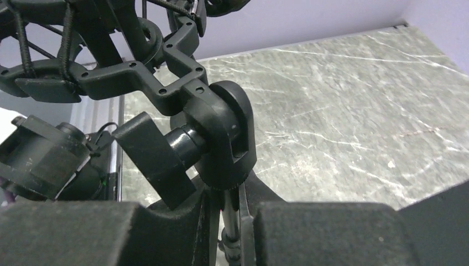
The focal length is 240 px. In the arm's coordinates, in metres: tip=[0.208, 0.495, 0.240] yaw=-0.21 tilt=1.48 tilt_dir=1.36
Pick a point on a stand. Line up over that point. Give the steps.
Stand: at (220, 144)
Where the gripper would land: (229, 162)
Error right in the picture: about 0.001 m
Error up in the picture: about -0.023 m (measured parallel to the ground, though from here the point appears above the landing spot)
Picture right, in the arm's axes = (cos(yaw), sin(yaw)) = (cos(-0.21), sin(-0.21)) = (0.978, -0.208)
Picture up, in the arm's axes = (-sin(yaw), cos(yaw)) = (0.208, 0.978)
Move = error right * picture right + error up * picture up = 0.001 * (0.978, -0.208) + (-0.023) * (0.208, 0.978) = (-0.004, -0.023) m
New position = tip + move = (0.208, 0.495) + (-0.004, -0.023) = (0.204, 0.472) m
Distance to move = sqrt((-0.004)^2 + (-0.023)^2) = 0.023 m
Lined up before the move (within 0.02 m)? 0.023 >= 0.02, so no
